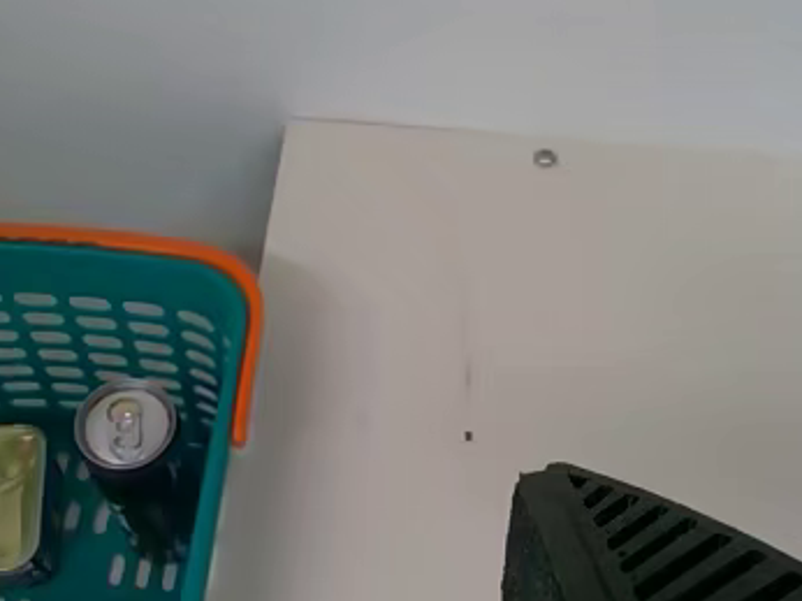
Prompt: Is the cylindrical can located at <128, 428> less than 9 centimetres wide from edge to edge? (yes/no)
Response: yes

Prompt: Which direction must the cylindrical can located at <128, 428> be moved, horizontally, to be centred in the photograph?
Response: right

